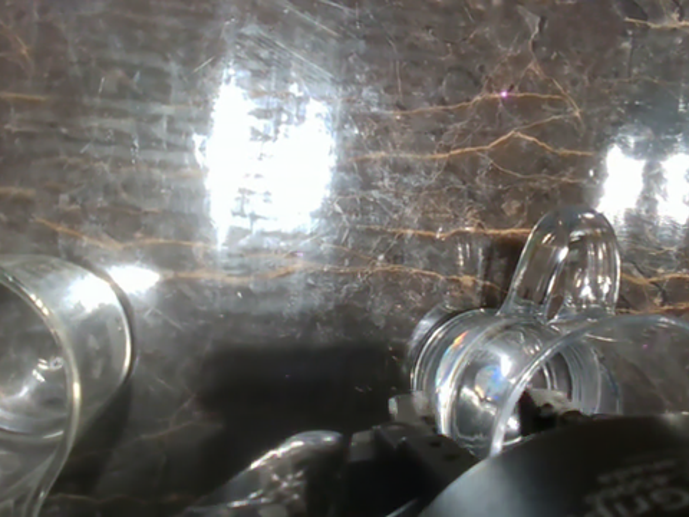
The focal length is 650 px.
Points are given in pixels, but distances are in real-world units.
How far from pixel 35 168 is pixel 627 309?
29.0 centimetres

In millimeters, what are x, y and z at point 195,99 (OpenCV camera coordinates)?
(-67, -72, 297)

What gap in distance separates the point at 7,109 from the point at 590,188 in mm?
273

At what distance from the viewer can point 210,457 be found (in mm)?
299

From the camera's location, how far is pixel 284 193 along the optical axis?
0.303 metres

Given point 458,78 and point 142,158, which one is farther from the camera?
point 458,78

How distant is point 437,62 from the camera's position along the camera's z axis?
0.313 meters

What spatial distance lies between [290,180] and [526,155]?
0.384ft

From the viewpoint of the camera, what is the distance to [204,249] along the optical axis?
29.8 centimetres

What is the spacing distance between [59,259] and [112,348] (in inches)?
2.18

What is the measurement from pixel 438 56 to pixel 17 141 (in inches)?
7.62

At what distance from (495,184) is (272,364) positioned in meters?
0.139

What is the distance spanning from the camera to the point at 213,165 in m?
0.298

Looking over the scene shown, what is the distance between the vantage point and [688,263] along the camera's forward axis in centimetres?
33.4

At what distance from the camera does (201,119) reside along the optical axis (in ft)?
0.976

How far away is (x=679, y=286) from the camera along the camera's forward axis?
333 mm

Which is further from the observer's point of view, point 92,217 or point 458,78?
point 458,78

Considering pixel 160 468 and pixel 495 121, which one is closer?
pixel 160 468

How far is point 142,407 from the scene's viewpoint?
0.295 meters

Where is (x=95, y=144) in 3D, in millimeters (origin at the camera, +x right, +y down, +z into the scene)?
(-109, -50, 291)

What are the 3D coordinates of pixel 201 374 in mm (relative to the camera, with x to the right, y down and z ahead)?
(-65, 53, 298)
